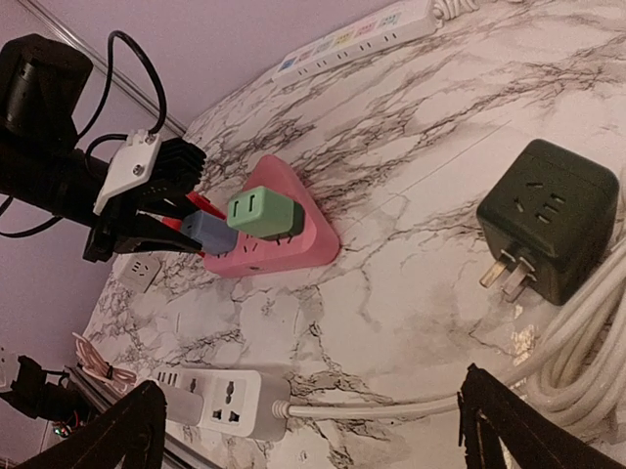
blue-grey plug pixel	204,234
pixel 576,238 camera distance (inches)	4
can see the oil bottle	no
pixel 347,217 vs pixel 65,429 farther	pixel 65,429
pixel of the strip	294,252
